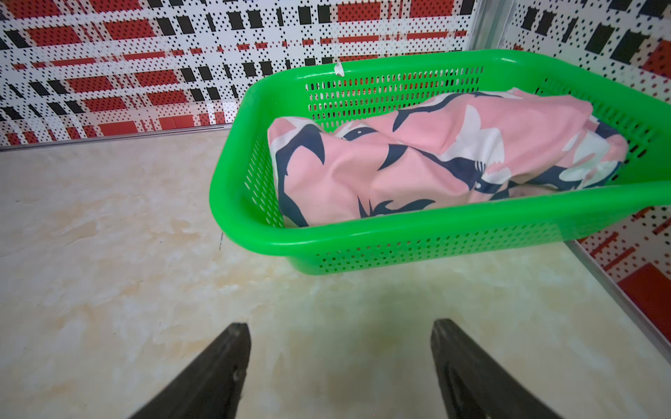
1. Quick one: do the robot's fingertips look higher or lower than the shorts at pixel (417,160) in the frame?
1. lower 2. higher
1
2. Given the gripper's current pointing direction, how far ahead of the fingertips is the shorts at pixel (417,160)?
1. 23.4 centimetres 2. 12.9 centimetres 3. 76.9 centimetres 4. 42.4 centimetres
2
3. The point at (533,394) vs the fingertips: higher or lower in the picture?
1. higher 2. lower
2
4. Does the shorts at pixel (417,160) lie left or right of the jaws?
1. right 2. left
1
